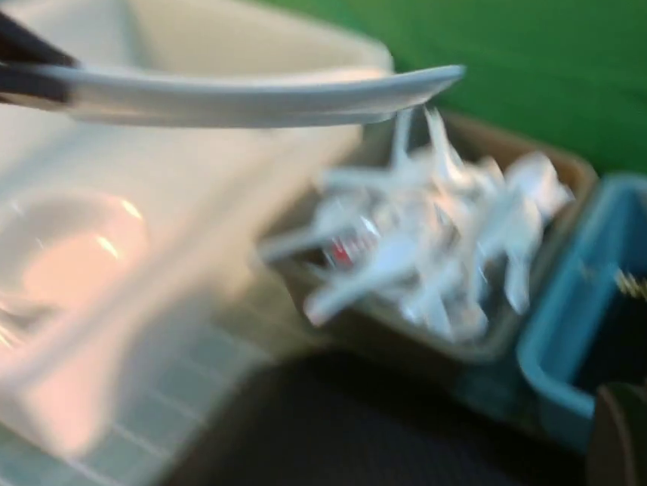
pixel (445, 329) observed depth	54.2 cm
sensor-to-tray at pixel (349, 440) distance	54.4 cm
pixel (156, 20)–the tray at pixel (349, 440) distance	59.0 cm
